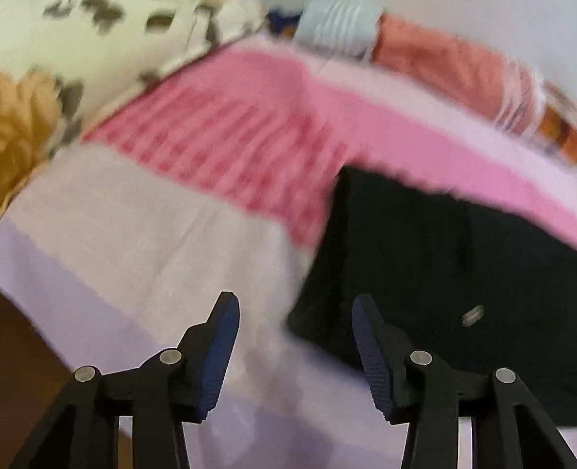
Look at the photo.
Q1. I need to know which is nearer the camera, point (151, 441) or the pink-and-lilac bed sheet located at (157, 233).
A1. point (151, 441)

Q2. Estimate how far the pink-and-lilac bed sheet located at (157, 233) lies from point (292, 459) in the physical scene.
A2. 192 millimetres

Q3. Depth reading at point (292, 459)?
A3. 145 millimetres

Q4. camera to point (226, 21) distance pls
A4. 396 millimetres

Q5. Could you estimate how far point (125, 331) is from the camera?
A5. 176 millimetres

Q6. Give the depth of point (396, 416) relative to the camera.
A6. 62 millimetres

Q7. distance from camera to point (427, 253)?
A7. 210 millimetres

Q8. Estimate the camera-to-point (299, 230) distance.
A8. 250 millimetres

